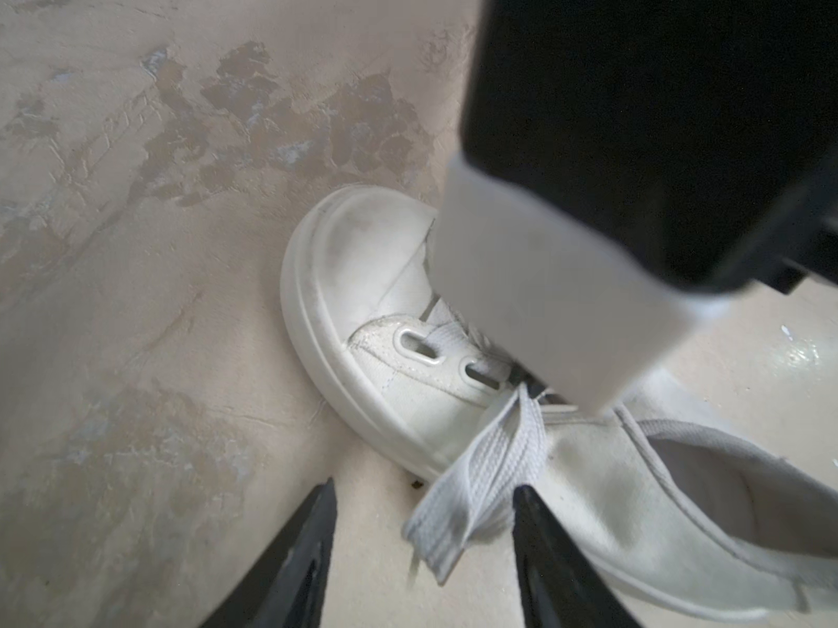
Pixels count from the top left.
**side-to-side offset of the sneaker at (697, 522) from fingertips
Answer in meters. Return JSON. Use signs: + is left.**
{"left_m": -0.092}

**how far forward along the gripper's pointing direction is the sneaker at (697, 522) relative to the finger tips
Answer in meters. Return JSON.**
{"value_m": 0.011}

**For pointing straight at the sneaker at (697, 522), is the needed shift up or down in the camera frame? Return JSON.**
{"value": "down"}

